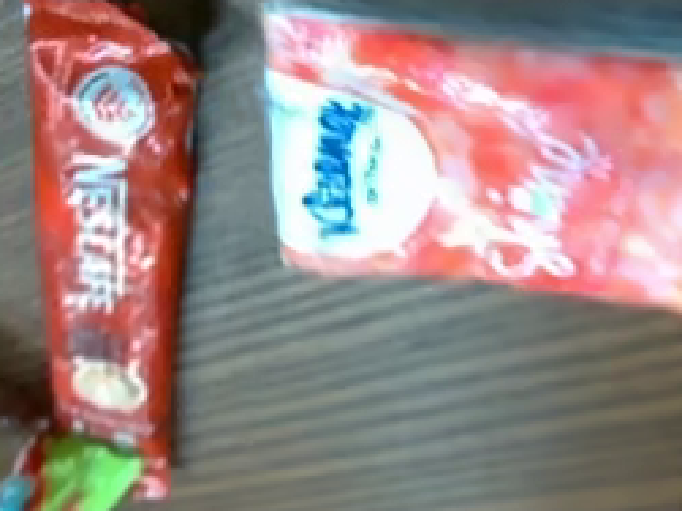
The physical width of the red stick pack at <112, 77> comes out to 0.030 metres.
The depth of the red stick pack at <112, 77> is 0.153 metres.
